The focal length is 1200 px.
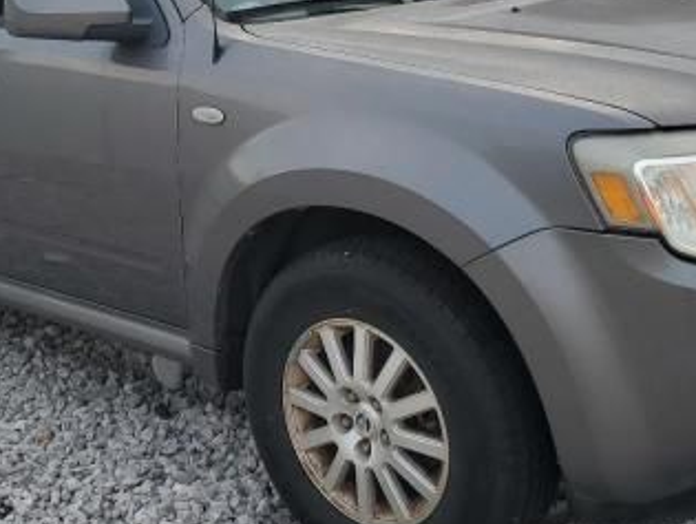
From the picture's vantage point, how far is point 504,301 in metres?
2.40

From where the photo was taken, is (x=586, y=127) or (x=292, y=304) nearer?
(x=586, y=127)

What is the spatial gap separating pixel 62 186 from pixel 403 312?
48.7 inches

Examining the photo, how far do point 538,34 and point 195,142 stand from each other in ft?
2.86

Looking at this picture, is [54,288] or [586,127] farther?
[54,288]

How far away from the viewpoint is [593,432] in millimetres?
2374

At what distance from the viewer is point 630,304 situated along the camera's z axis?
90.4 inches

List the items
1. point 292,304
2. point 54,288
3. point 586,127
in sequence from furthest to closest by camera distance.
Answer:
point 54,288 → point 292,304 → point 586,127

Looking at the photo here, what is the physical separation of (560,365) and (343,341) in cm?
61

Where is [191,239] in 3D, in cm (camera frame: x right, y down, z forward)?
(-39, -6, 303)

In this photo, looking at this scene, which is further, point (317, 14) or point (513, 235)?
point (317, 14)

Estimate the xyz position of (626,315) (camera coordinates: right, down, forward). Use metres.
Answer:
(0.53, 0.10, 2.30)

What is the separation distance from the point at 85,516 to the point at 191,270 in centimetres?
79

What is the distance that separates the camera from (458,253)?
2.44 metres

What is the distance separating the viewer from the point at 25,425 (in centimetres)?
390

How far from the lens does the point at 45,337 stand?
181 inches

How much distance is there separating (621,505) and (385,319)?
615mm

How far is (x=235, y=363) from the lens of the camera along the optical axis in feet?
10.3

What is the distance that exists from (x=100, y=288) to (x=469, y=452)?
51.7 inches

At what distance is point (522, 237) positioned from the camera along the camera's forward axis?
237cm

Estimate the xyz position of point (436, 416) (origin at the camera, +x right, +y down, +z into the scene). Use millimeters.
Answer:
(194, 339, 2672)

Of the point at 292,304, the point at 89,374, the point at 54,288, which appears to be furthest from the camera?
the point at 89,374

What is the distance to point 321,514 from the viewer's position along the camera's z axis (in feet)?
9.65
